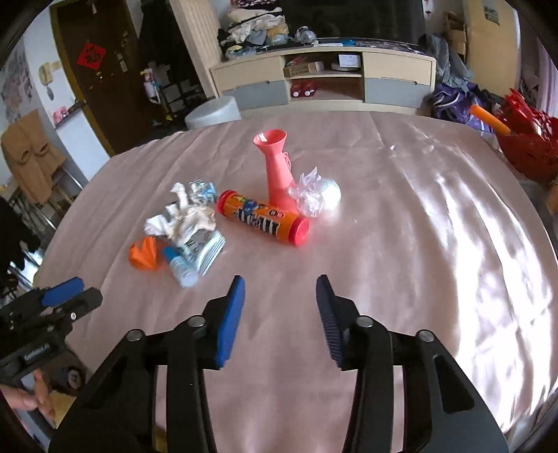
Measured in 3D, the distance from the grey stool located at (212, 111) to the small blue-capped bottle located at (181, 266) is 112.6 cm.
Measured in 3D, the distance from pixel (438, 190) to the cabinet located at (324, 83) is 148.0 cm.
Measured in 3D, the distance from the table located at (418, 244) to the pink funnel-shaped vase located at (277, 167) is 15.2 cm.
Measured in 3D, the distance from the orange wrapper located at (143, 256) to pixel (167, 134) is 187.9 cm.
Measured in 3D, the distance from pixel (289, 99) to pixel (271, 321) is 146.6 cm.
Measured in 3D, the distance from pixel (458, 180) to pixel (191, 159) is 43.0 cm.
